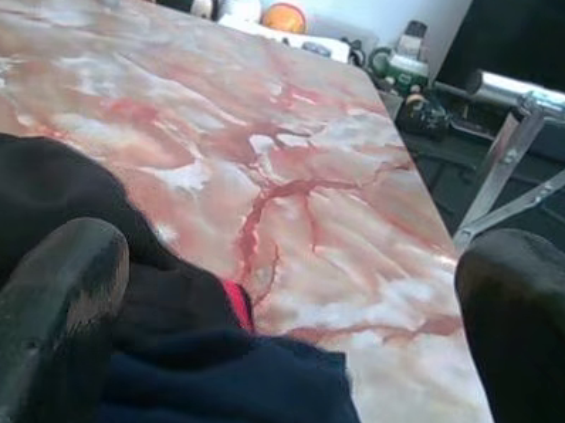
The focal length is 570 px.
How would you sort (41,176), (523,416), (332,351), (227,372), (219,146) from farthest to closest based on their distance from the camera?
1. (219,146)
2. (332,351)
3. (41,176)
4. (227,372)
5. (523,416)

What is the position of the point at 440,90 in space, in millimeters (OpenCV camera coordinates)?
(330, -253, 1224)

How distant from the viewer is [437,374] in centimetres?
27.0

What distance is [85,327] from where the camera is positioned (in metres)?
0.08

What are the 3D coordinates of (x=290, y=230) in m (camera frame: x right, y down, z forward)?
(0.004, 0.012, 0.337)

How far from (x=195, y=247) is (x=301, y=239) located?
0.230 ft

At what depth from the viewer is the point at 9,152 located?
21.8 cm

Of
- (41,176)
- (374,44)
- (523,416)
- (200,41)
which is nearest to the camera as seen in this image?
(523,416)

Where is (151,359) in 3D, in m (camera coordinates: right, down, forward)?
(-0.036, 0.040, 0.151)

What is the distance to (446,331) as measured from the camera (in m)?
0.30

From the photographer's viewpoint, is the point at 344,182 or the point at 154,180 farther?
the point at 344,182

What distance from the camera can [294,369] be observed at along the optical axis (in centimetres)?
16.8

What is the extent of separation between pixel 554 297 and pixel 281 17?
1247 millimetres

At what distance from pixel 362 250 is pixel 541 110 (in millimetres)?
252

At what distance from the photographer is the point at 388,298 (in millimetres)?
311

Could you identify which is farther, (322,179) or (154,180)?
(322,179)

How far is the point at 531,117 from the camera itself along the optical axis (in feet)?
1.63

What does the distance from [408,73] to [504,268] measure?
127.3 centimetres

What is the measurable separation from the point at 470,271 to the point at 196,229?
22.3 cm

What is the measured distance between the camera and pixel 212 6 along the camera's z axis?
121.1 centimetres

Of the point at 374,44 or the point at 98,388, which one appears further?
the point at 374,44

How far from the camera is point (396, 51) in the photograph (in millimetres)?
1353

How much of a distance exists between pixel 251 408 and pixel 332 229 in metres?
0.22
